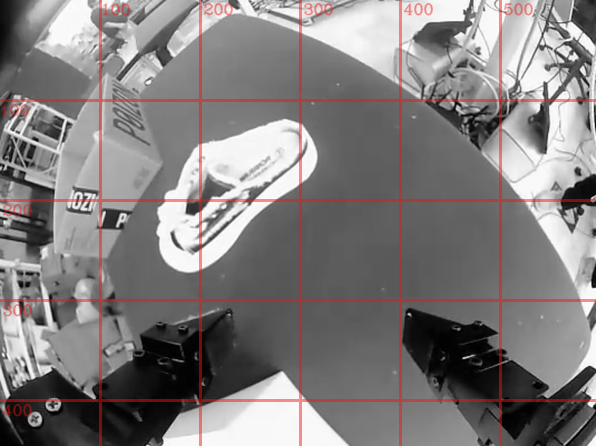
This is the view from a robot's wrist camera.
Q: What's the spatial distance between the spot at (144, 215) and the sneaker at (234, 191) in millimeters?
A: 307 mm.
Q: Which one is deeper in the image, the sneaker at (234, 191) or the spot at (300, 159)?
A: The spot at (300, 159).
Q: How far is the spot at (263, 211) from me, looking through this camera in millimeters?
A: 310 mm.
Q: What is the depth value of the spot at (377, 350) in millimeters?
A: 234 mm.
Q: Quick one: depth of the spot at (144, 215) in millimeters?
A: 398 mm.
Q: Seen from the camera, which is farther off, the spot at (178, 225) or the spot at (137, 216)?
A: The spot at (137, 216).
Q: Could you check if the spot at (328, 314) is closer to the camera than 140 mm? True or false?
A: False.
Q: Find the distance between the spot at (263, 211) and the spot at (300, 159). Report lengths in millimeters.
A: 88 mm.
